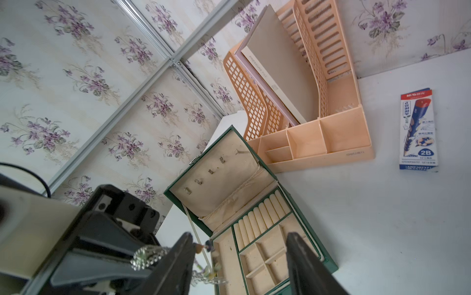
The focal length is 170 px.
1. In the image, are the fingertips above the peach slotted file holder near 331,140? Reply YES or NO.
NO.
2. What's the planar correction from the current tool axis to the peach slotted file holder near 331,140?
Right 22.6 centimeters / down 8.0 centimeters.
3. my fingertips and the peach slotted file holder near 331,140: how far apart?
About 38.8 centimeters.
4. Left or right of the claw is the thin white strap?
Left.
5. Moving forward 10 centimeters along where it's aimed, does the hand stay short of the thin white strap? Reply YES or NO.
YES.
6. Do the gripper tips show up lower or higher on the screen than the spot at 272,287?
Higher.
